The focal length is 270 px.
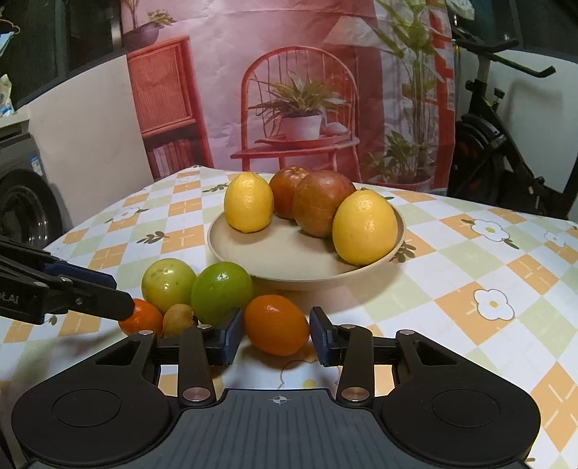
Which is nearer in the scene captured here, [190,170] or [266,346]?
[266,346]

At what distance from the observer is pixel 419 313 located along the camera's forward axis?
0.593 feet

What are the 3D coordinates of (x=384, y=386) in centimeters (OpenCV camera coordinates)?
(6.2, 7.8, 13.4)

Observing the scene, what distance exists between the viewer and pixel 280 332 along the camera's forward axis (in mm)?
137

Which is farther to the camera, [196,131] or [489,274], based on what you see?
[196,131]

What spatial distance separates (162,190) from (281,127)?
505 mm

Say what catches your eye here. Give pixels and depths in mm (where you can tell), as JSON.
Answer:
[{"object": "checked flower cloth", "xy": [487, 288], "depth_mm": 184}, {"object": "exercise bike", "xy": [505, 144]}, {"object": "beige plate", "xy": [289, 266], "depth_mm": 246}]

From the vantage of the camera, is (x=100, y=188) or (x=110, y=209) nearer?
(x=110, y=209)

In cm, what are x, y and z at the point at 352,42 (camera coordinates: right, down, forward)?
(26.1, -73.3, 69.9)

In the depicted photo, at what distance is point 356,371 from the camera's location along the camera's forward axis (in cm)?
6.7

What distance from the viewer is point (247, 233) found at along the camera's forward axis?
0.992ft

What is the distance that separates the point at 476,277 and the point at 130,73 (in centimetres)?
97.5

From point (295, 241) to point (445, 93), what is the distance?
112.1cm

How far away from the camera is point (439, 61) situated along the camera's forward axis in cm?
75.5

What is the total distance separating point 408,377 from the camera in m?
0.06

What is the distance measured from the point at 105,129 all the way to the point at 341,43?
3.386ft

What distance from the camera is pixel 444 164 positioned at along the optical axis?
3.342 feet

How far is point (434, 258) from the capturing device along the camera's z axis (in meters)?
0.23
